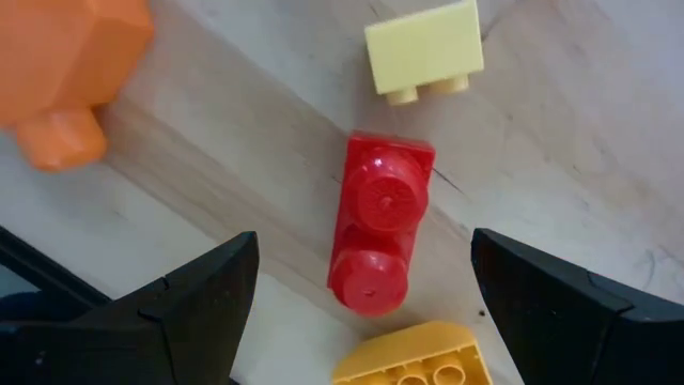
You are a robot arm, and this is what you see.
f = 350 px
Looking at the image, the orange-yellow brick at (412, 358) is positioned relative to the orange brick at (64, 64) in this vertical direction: down.
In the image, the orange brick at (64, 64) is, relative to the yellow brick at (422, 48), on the left.
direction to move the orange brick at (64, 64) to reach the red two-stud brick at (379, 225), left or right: right
